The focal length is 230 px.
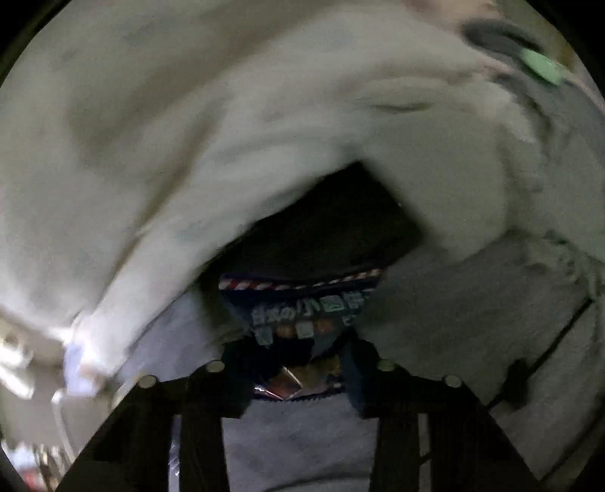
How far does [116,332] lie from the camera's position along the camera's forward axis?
0.165m

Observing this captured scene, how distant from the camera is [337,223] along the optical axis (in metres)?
0.129

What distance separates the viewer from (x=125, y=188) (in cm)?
10.4

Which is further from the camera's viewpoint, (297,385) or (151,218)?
(151,218)

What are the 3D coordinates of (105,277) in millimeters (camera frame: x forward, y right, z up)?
(144, -162, -12)

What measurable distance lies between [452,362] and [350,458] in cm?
7.3

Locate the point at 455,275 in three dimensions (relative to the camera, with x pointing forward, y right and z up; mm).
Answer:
(98, 77, -6)

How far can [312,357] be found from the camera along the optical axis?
3.71 inches

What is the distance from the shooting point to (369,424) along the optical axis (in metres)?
0.093

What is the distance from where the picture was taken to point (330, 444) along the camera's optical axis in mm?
97

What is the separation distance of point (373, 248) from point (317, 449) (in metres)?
0.117

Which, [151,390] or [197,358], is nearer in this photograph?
[151,390]

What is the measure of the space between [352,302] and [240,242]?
0.091 m

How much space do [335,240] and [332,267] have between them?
16 millimetres

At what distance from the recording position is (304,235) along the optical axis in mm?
135

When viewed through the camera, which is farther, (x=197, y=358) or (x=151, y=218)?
(x=197, y=358)

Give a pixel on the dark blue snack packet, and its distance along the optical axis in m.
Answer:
[303,314], 0.096 m

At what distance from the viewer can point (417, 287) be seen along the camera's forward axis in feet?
0.346
